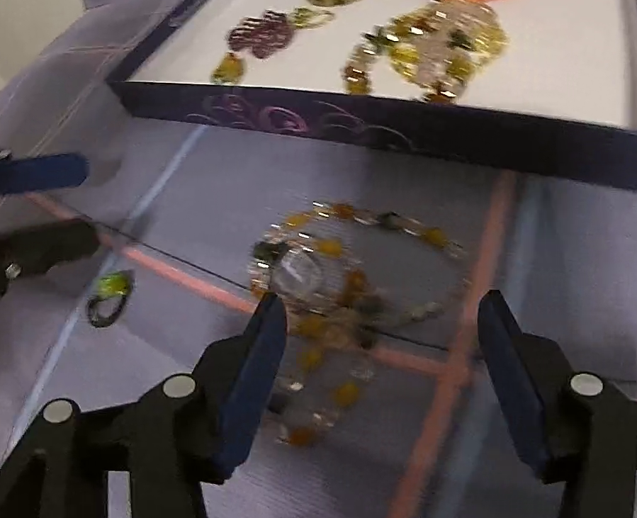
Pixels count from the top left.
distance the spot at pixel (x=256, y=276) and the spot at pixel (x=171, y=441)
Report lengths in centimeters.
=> approximately 10.2 cm
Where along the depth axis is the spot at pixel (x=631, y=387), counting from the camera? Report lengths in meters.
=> approximately 0.101 m
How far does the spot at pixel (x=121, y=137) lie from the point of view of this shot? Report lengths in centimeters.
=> approximately 25.4 cm
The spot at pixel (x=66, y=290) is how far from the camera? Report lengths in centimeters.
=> approximately 19.8 cm
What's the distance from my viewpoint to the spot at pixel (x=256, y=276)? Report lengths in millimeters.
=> approximately 165 mm
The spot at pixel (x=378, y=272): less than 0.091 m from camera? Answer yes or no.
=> no
